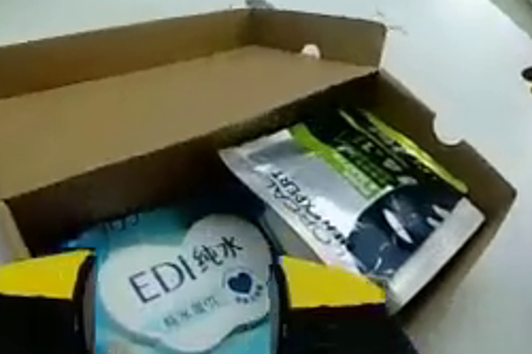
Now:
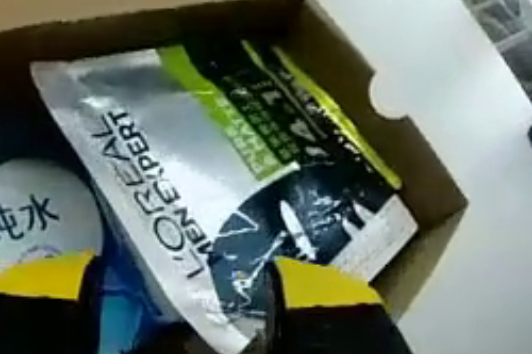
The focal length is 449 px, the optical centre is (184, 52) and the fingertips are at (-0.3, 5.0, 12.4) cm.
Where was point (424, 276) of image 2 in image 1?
[488, 242]
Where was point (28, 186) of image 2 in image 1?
[219, 231]
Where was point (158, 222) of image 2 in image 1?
[314, 230]
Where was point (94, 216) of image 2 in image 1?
[264, 244]
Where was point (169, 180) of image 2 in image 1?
[315, 206]
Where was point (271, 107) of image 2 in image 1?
[368, 153]
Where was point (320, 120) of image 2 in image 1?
[403, 156]
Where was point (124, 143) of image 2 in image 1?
[284, 189]
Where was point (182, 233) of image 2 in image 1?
[329, 234]
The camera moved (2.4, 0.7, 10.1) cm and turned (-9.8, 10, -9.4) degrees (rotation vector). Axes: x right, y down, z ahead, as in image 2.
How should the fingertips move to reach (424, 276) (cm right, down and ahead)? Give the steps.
Same point in image 1: (488, 242)
Lens distortion: too large to triangulate
Estimated depth ≈ 15.1 cm
Right of the camera ≈ 10.0 cm
Down from the camera ≈ 9.3 cm
From the fingertips = (right, down, depth) − fingertips = (10.0, 9.3, 15.1) − (-0.3, 5.0, 12.4) = (10.3, 4.3, 2.7) cm
Is that point where the fingertips would close? no
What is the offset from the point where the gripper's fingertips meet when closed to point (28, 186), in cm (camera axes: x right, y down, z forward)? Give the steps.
Same point in image 1: (219, 231)
Lens distortion: too large to triangulate
Estimated depth ≈ 16.7 cm
Right of the camera ≈ -6.3 cm
Down from the camera ≈ 5.4 cm
From the fingertips = (right, down, depth) − fingertips = (-6.3, 5.4, 16.7) − (-0.3, 5.0, 12.4) = (-6.0, 0.4, 4.3) cm
Is that point where the fingertips would close? no
